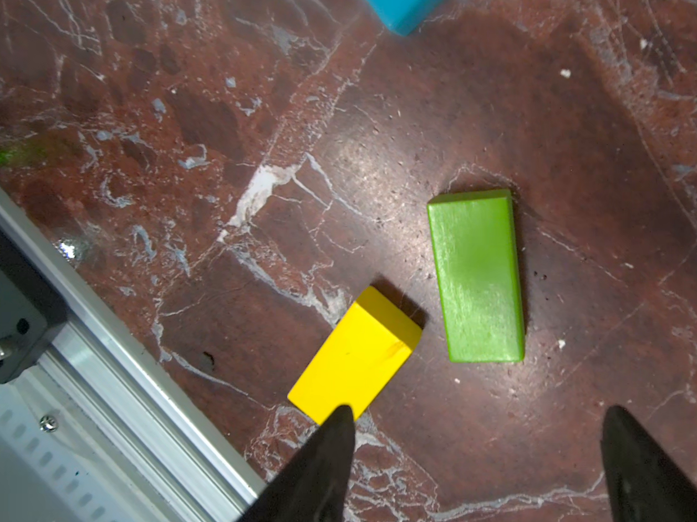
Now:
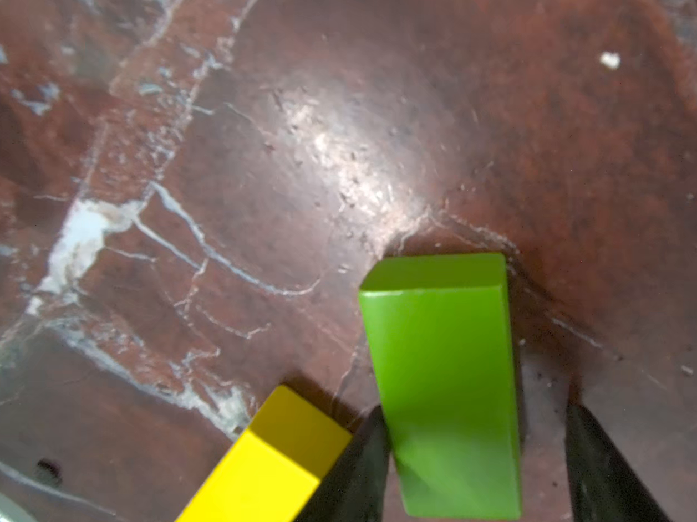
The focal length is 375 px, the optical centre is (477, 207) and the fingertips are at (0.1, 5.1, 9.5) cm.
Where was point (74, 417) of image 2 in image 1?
[232, 316]
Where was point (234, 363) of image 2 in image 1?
[342, 271]
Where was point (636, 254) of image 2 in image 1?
[589, 186]
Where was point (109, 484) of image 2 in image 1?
[247, 369]
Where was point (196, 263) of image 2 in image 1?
[326, 203]
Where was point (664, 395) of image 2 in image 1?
[616, 285]
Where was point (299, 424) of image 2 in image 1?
[383, 306]
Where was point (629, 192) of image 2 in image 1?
[582, 148]
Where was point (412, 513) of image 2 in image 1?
[455, 359]
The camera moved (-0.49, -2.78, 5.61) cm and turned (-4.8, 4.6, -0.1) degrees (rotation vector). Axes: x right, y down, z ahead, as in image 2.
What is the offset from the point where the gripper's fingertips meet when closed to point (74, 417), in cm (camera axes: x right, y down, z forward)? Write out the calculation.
Same point in image 1: (232, 316)
Lens distortion: small
Without the rotation = (232, 316) rotated by (4.8, -4.6, 0.1) degrees = (192, 287)
Parallax in y = 287 − 417 = -130 px
Pixels from centre = 287 − 207 = 80 px
Depth = (focal length × move down − pixels from centre × move ahead) ÷ parallax = (375 × (-2.78) − 80 × 5.61) ÷ (-130) = (-1042.5 − 448.8) ÷ (-130) = -1491.3 ÷ (-130) = 11.5 cm
Right of the camera ≈ -12.4 cm
Down from the camera ≈ 6.1 cm
From the fingertips = (right, down, depth) − fingertips = (-12.4, 6.1, 11.5) − (0.1, 5.1, 9.5) = (-12.5, 1.0, 2.0) cm
Would the fingertips close on that exact spot? no
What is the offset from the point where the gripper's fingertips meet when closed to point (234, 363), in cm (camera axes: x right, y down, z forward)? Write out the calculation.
Same point in image 1: (342, 271)
Lens distortion: small
Without the rotation = (342, 271) rotated by (4.8, -4.6, 0.1) degrees = (309, 240)
Parallax in y = 240 − 363 = -123 px
Pixels from centre = 240 − 207 = 33 px
Depth = (focal length × move down − pixels from centre × move ahead) ÷ parallax = (375 × (-2.78) − 33 × 5.61) ÷ (-123) = (-1042.5 − 185.13) ÷ (-123) = -1227.63 ÷ (-123) = 10.0 cm
Right of the camera ≈ -6.5 cm
Down from the camera ≈ 3.9 cm
From the fingertips = (right, down, depth) − fingertips = (-6.5, 3.9, 10.0) − (0.1, 5.1, 9.5) = (-6.6, -1.2, 0.5) cm
Would the fingertips close on that exact spot? no
